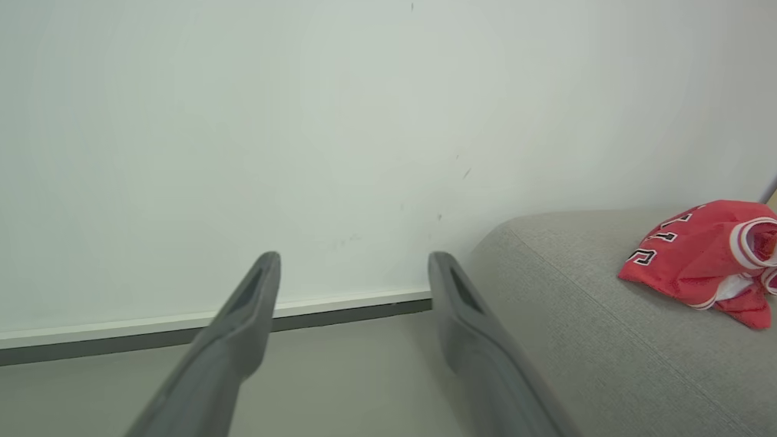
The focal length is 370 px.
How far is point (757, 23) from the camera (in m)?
0.71
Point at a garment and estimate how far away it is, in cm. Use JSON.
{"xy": [720, 256], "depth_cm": 39.3}
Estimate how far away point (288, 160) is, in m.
0.58
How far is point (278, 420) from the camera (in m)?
0.62
